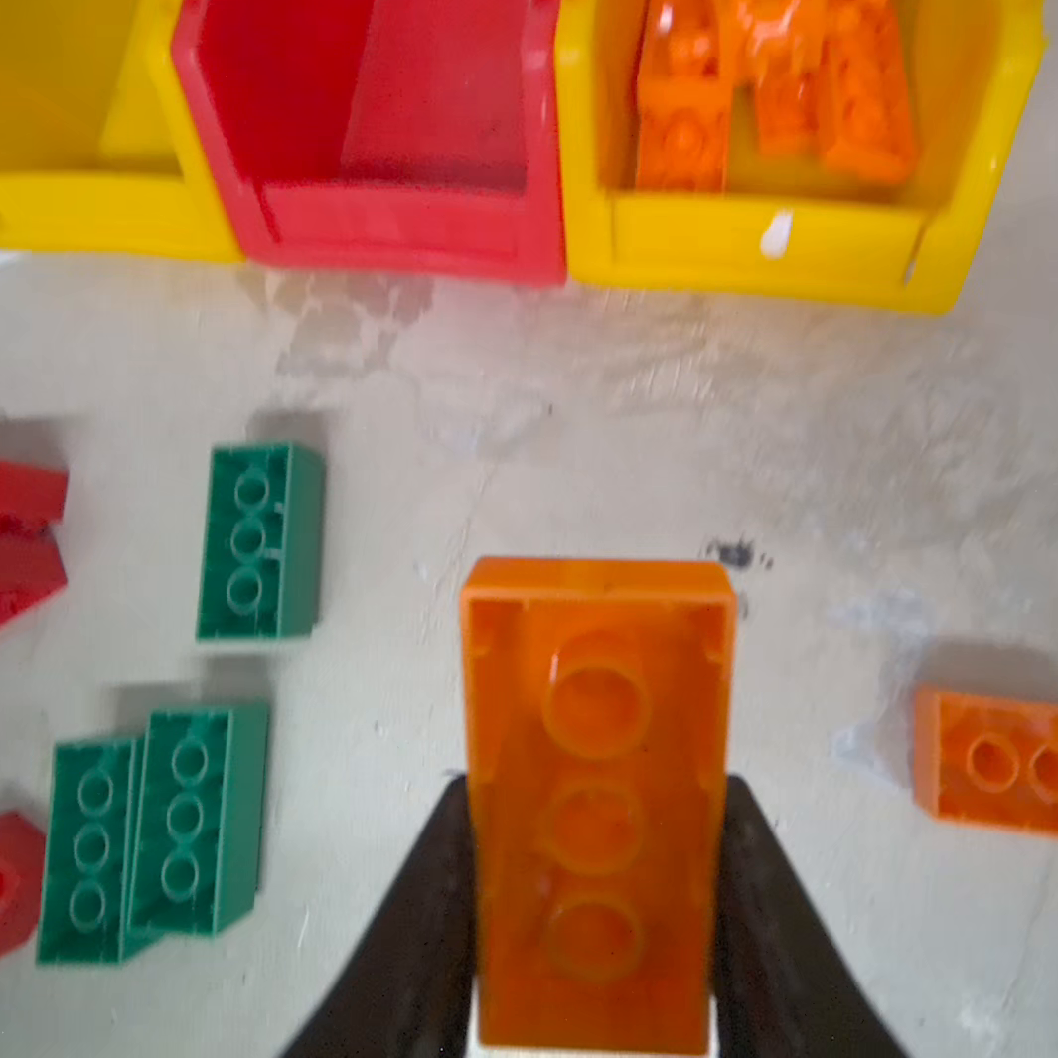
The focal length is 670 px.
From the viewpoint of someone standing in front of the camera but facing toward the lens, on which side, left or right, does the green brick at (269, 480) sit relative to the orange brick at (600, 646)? Right
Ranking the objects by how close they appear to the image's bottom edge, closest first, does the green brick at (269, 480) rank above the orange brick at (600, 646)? No
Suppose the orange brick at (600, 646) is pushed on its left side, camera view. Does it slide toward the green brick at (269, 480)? No
